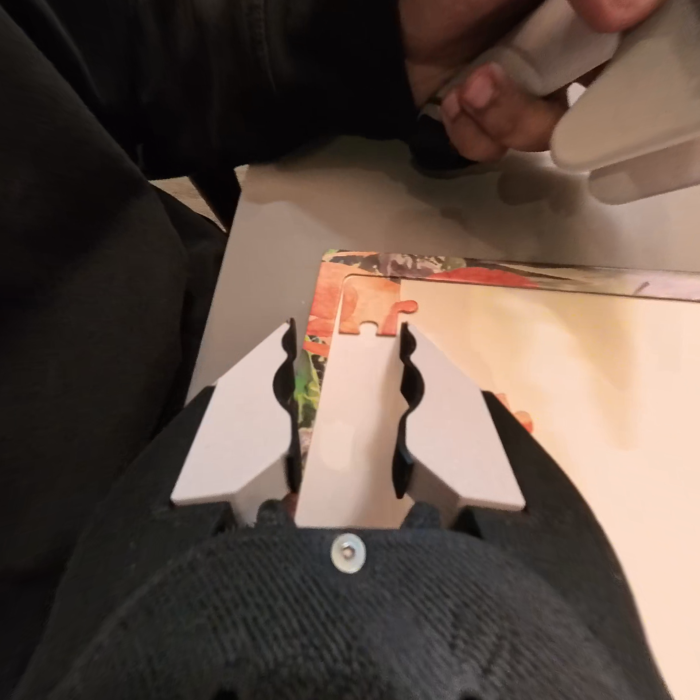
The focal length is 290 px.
**Find the depth of the spot at (113, 52).**
The scene depth at the spot at (113, 52) is 183 mm.

**Please determine how far apart the spot at (147, 10) and the spot at (516, 255) are.**
A string stretched from the spot at (147, 10) to the spot at (516, 255) would measure 269 mm.

**Would you say the spot at (147, 10) is behind the spot at (677, 403), depth-wise, from the camera's view?**
Yes.

**How far is the spot at (516, 255) from where the picture was taken?**
In camera coordinates, the spot at (516, 255) has a depth of 159 mm.

**How far is the spot at (282, 104) from me, looking through this camera?**
The scene depth at the spot at (282, 104) is 173 mm.

**How far away does the spot at (665, 442) sit from the point where this was shot?**
The spot at (665, 442) sits 125 mm from the camera.

**The spot at (255, 129) — depth?**
The picture puts the spot at (255, 129) at a depth of 193 mm.

